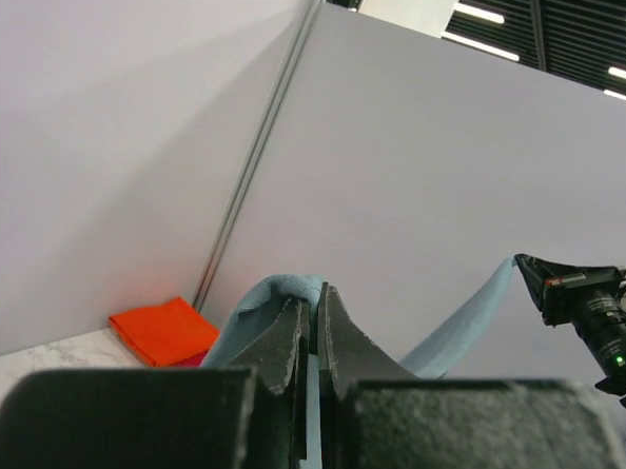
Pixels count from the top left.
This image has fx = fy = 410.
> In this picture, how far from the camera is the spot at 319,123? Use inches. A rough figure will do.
Depth: 41in.
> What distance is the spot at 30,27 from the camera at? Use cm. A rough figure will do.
61cm or so.
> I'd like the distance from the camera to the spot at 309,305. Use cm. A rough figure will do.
The spot at 309,305 sits about 12cm away.
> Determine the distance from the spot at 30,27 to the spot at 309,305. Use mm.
I get 718mm.
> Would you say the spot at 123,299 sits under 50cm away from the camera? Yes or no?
No
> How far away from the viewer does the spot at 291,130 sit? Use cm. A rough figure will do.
Looks like 108cm.
